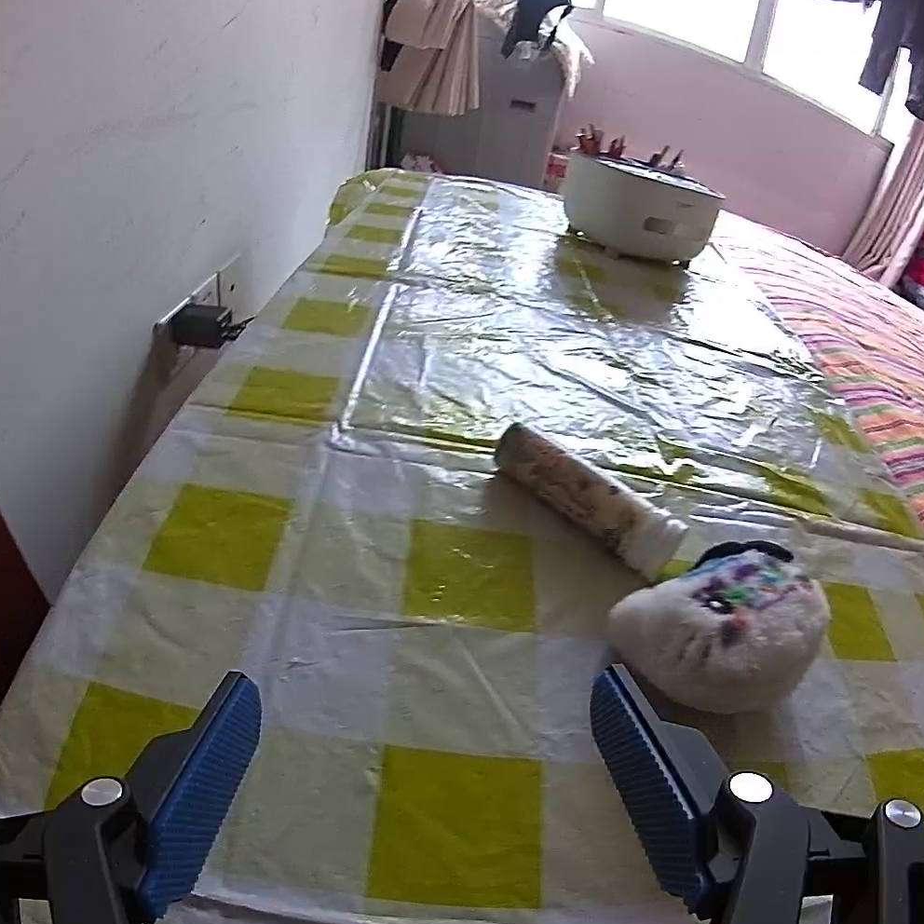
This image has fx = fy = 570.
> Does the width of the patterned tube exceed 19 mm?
Yes.
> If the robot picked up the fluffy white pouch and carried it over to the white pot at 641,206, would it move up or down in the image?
Up.
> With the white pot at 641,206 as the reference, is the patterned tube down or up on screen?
Down.
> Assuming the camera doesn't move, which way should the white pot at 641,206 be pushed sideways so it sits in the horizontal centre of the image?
Left.
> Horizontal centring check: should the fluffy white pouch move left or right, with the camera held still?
Left.
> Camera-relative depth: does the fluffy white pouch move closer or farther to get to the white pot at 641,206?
Farther.
